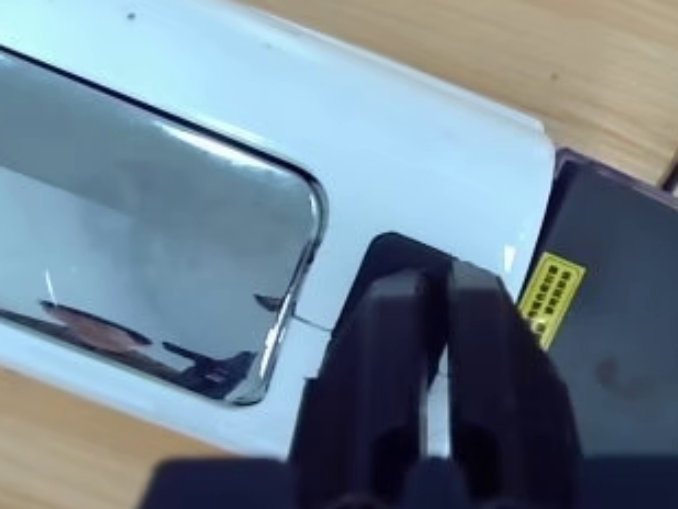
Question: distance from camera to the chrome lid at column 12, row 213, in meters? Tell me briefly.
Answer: Its depth is about 0.133 meters.

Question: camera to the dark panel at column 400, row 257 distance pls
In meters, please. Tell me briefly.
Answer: Roughly 0.122 meters.

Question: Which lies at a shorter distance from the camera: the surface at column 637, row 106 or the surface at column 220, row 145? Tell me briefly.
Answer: Looks like the surface at column 220, row 145.

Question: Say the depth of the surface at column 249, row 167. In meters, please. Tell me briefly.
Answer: Looks like 0.126 meters.

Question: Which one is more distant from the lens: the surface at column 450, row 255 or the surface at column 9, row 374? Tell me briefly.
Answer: The surface at column 9, row 374, by depth.

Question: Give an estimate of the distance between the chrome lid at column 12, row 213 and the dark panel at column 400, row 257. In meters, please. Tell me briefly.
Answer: Close to 0.073 meters.

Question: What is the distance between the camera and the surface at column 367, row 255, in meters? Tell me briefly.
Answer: 0.123 meters from the camera.

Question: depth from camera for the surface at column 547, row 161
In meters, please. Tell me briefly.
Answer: Around 0.138 meters.

